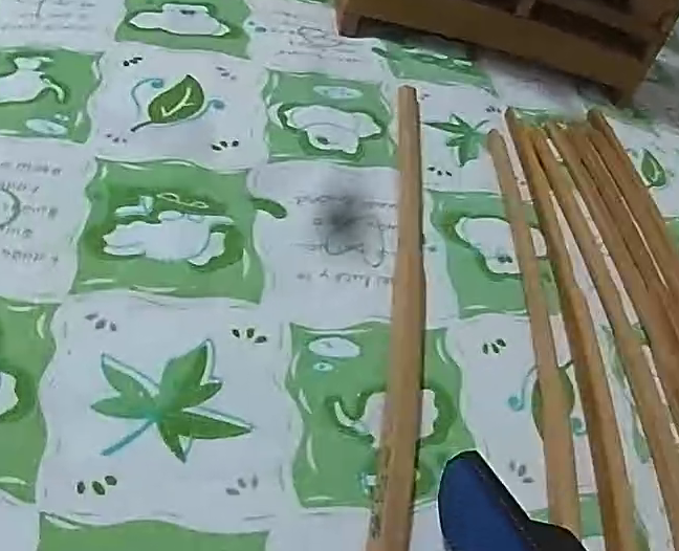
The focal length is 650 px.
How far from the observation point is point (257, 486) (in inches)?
4.71

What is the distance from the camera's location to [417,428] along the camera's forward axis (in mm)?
138

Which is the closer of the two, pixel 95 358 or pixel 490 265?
pixel 95 358

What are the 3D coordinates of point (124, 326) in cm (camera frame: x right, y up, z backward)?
(-4.5, -1.1, -13.1)

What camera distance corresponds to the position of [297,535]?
11.6cm

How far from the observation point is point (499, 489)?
0.106 meters

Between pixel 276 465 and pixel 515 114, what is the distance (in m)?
0.158

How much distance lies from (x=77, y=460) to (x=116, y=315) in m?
0.034

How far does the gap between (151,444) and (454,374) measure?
72 mm

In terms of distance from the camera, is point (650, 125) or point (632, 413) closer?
point (632, 413)

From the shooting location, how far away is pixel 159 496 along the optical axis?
0.112 meters

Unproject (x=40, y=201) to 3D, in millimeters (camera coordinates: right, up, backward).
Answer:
(-72, 18, -144)

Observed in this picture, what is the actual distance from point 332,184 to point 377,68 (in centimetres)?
6.7

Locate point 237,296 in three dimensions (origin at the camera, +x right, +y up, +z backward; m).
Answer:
(-0.023, -0.005, -0.145)

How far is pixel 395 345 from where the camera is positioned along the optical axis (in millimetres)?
150

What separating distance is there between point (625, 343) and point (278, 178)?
0.109 meters

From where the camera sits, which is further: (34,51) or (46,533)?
(34,51)

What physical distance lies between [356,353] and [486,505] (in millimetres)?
51

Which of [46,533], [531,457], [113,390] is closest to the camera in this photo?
[46,533]

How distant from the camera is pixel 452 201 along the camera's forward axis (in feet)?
0.615

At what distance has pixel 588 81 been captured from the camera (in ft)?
0.884

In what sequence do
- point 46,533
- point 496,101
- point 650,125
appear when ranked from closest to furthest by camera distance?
1. point 46,533
2. point 496,101
3. point 650,125

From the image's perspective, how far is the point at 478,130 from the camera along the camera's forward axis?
0.707 feet
